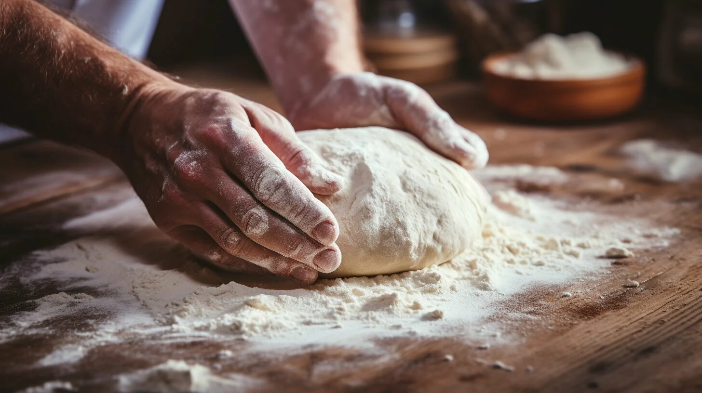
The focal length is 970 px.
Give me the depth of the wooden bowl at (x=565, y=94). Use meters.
0.921 meters.
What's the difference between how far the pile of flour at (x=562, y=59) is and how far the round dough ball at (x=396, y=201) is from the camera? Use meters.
0.330 meters.
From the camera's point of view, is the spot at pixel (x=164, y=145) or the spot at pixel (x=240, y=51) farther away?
The spot at pixel (x=240, y=51).
